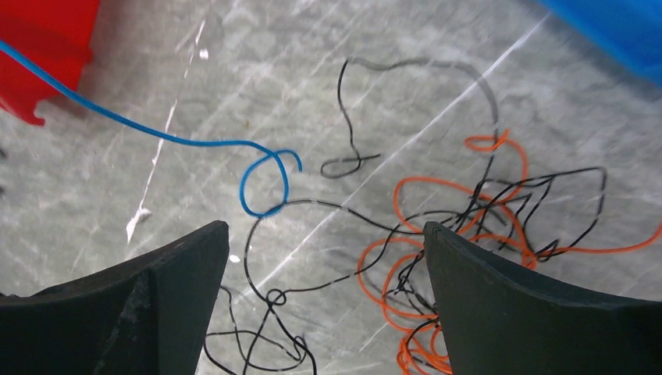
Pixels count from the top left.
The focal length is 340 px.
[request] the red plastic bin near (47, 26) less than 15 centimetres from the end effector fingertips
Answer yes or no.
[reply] No.
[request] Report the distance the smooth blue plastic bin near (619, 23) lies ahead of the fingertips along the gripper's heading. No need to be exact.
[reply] 6 centimetres.
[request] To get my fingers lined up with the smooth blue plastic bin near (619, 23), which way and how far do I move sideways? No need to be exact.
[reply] Right by 13 centimetres.
